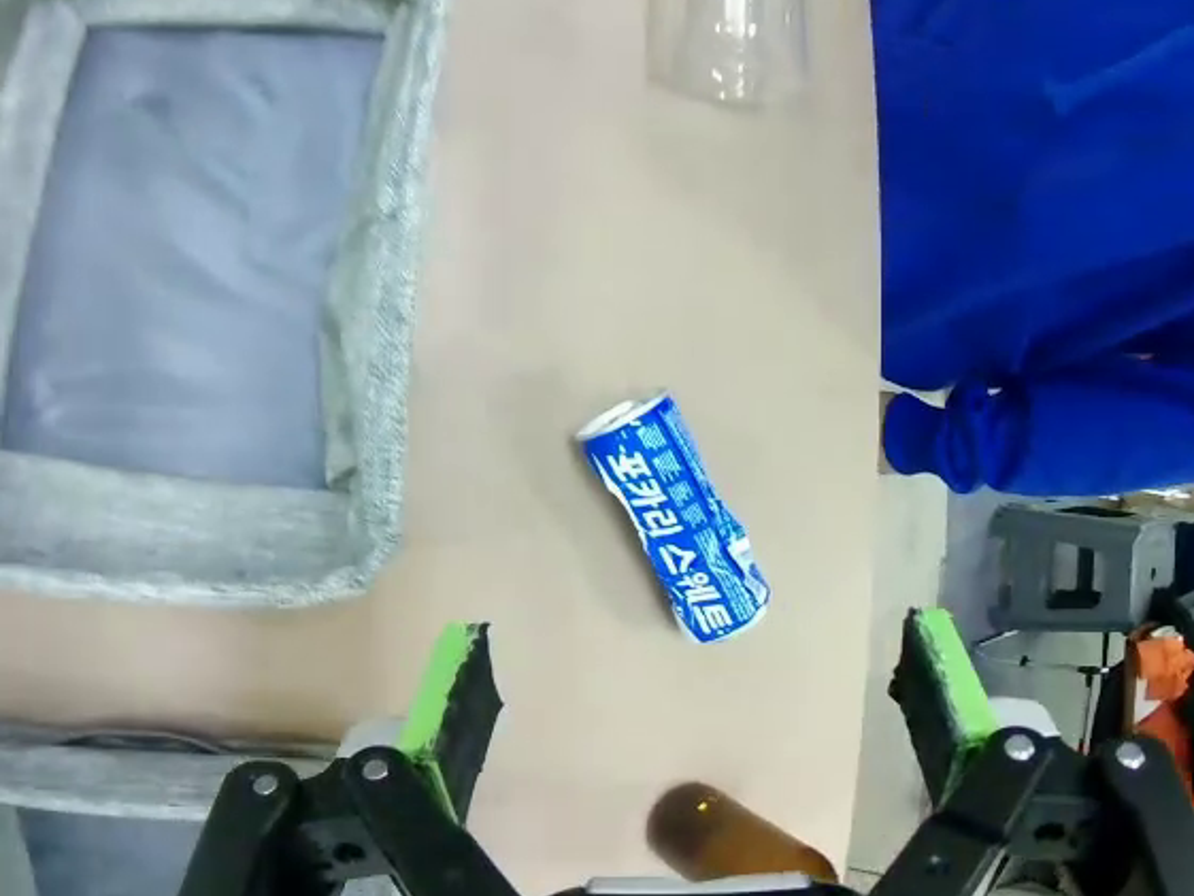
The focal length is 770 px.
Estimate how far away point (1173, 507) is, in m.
2.014
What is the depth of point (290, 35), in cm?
31.5
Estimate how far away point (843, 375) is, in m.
0.479
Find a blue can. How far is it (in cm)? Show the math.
Location: (641, 445)
Edges: (641, 539), (716, 497)
Span in the image = √((716 − 641)² + (539 − 497)²) = 86 px
Actual span ≈ 4.1 cm
Distance = focal length × actual span / span in the image = 770 × 4.1 / 86 = 36.7 cm
